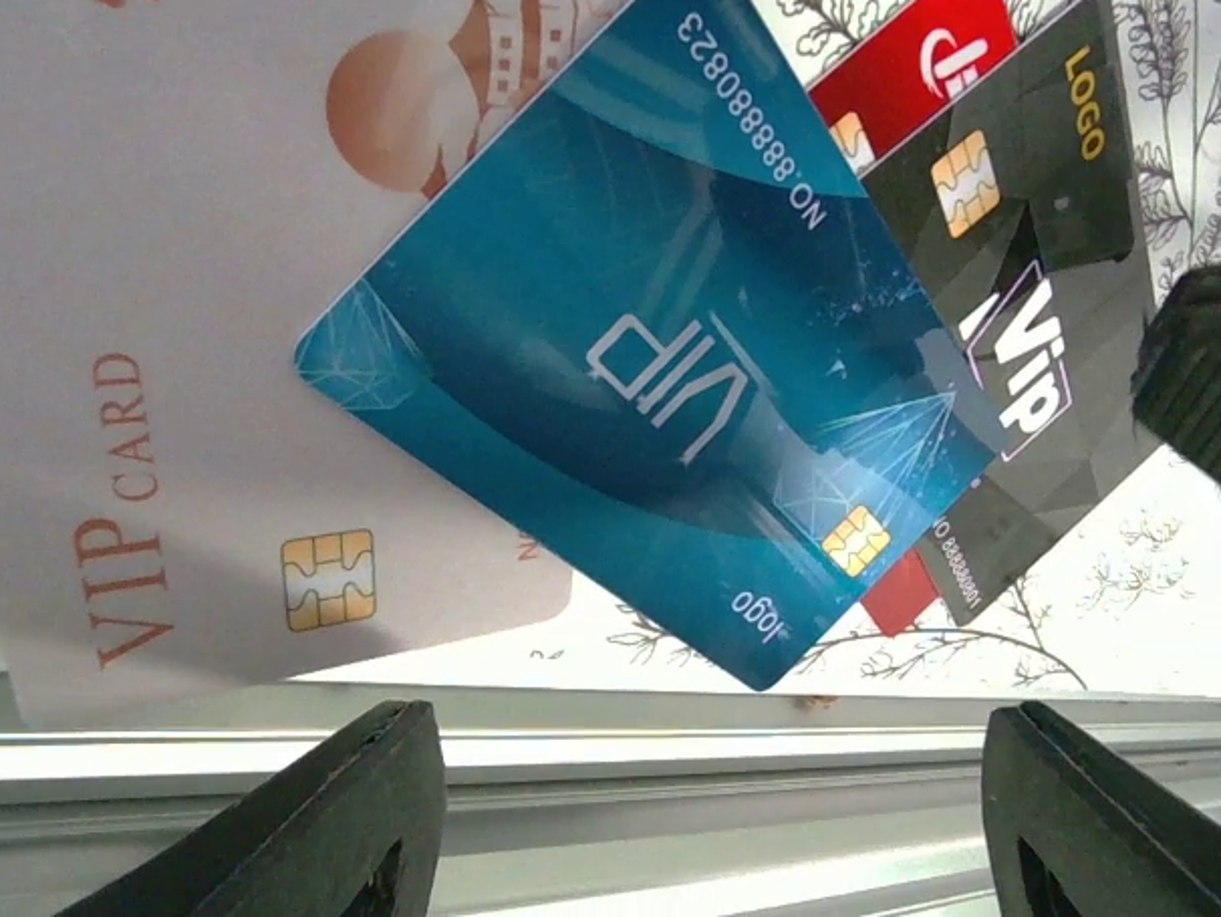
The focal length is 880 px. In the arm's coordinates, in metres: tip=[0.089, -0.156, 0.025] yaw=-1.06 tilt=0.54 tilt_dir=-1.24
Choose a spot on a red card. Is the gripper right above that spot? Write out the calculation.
Red card: at (943, 41)
Spot straight below the gripper: (627, 622)
Offset right in the image ~ 0.044 m
Offset up in the image ~ 0.066 m
Image right, in the arm's axes = (cos(yaw), sin(yaw)) = (cos(-1.06), sin(-1.06)) = (0.489, -0.872)
Image up, in the arm's axes = (-sin(yaw), cos(yaw)) = (0.872, 0.489)
Move = offset right * image right + offset up * image up = 0.044 * (0.489, -0.872) + 0.066 * (0.872, 0.489) = (0.079, -0.006) m
New position = tip + move = (0.089, -0.156) + (0.079, -0.006) = (0.168, -0.162) m
Distance to move = sqrt(0.079**2 + (-0.006)**2) = 0.079 m
Lined up (within 0.02 m)? 0.079 >= 0.02, so no
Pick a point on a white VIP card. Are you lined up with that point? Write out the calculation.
White VIP card: at (172, 125)
Spot straight below the gripper: (627, 622)
Offset right in the image ~ -0.033 m
Offset up in the image ~ 0.066 m
Image right, in the arm's axes = (cos(yaw), sin(yaw)) = (cos(-1.06), sin(-1.06)) = (0.489, -0.872)
Image up, in the arm's axes = (-sin(yaw), cos(yaw)) = (0.872, 0.489)
Move = offset right * image right + offset up * image up = -0.033 * (0.489, -0.872) + 0.066 * (0.872, 0.489) = (0.041, 0.061) m
New position = tip + move = (0.089, -0.156) + (0.041, 0.061) = (0.130, -0.095) m
Distance to move = sqrt(0.041**2 + 0.061**2) = 0.073 m
Lined up (within 0.02 m)? 0.073 >= 0.02, so no
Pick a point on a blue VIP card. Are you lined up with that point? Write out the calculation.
Blue VIP card: at (641, 337)
Spot straight below the gripper: (627, 622)
Offset right in the image ~ 0.004 m
Offset up in the image ~ 0.040 m
Image right, in the arm's axes = (cos(yaw), sin(yaw)) = (cos(-1.06), sin(-1.06)) = (0.489, -0.872)
Image up, in the arm's axes = (-sin(yaw), cos(yaw)) = (0.872, 0.489)
Move = offset right * image right + offset up * image up = 0.004 * (0.489, -0.872) + 0.040 * (0.872, 0.489) = (0.037, 0.016) m
New position = tip + move = (0.089, -0.156) + (0.037, 0.016) = (0.126, -0.140) m
Distance to move = sqrt(0.037**2 + 0.016**2) = 0.040 m
Lined up (within 0.02 m)? 0.040 >= 0.02, so no
